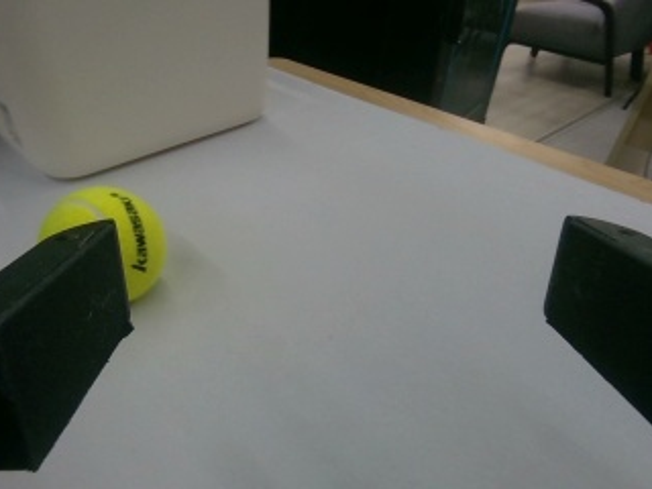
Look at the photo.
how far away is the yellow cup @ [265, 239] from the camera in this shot This photo doesn't show any yellow cup.
How far into the scene is the spot at [235, 337], counting from the camera? Roughly 24.2 cm.
What distance is there between the spot at [369, 111] and the spot at [170, 278]? 35.0 cm or so.
closer one? the spot at [514, 74] / the bin @ [119, 78] The bin @ [119, 78], I think.
From the ball @ [143, 241], how far is the spot at [418, 375]? Around 16.0 cm, point to point.
